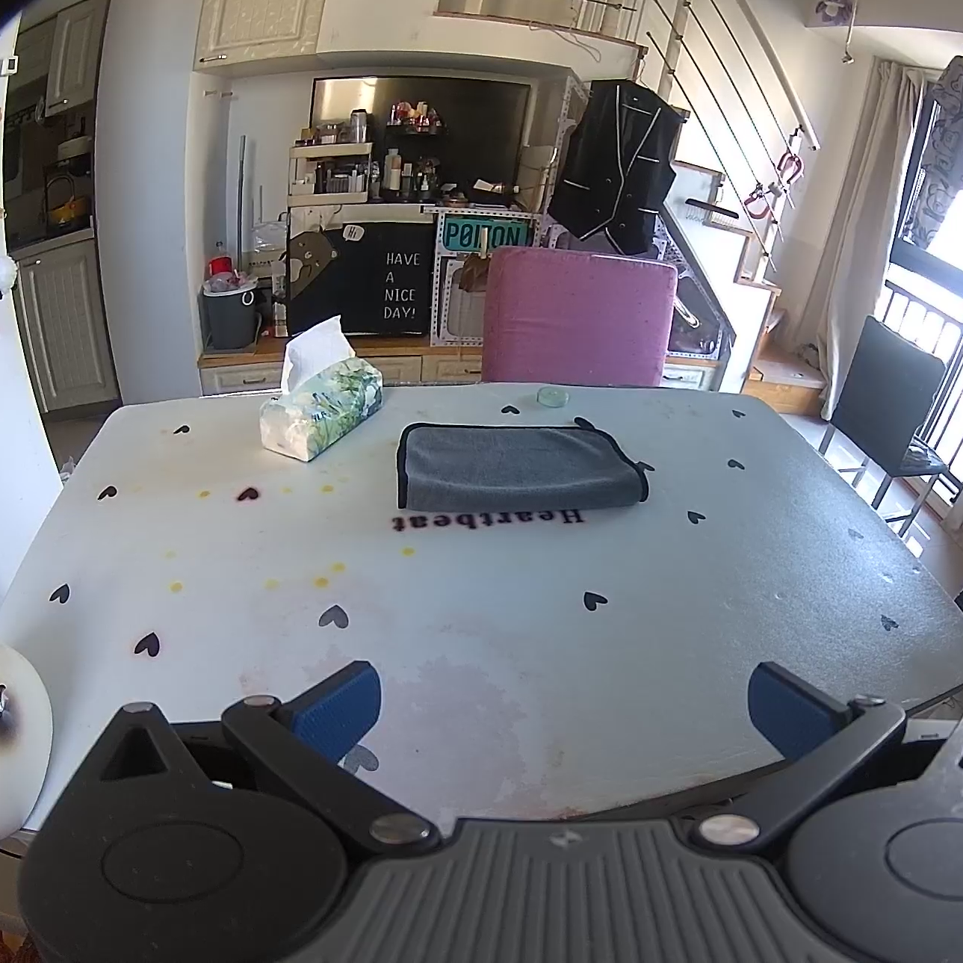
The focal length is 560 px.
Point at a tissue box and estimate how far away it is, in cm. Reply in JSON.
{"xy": [302, 421], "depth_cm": 62.0}
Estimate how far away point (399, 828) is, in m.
0.061
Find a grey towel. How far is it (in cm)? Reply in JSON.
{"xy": [451, 468], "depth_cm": 67.0}
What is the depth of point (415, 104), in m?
1.610
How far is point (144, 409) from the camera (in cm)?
69.4
